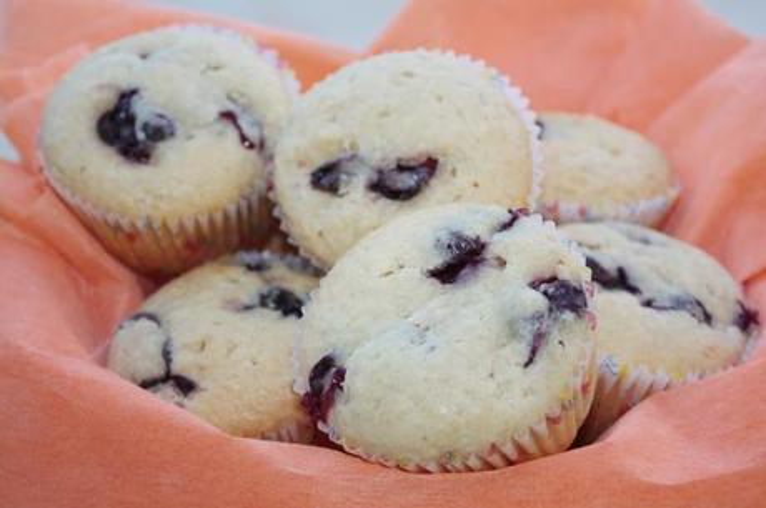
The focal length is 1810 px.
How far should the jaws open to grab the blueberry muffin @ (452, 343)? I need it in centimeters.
6.9 cm
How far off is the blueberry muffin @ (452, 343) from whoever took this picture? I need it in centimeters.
41.7 cm
